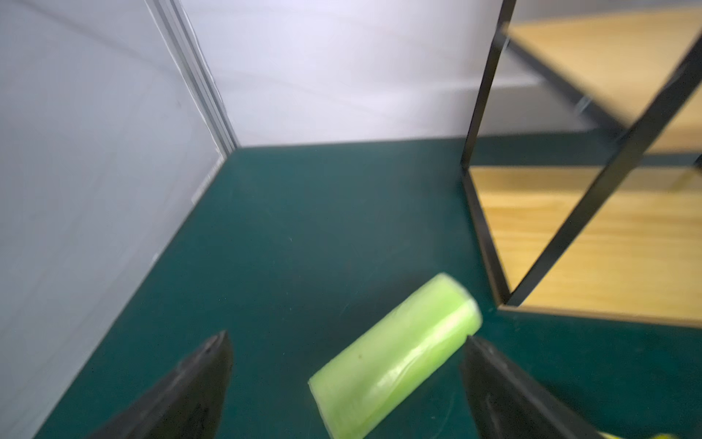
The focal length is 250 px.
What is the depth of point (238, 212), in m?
0.365
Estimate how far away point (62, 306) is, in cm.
25.8
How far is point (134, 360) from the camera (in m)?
0.234
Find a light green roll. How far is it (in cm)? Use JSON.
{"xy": [369, 378], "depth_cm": 17.0}
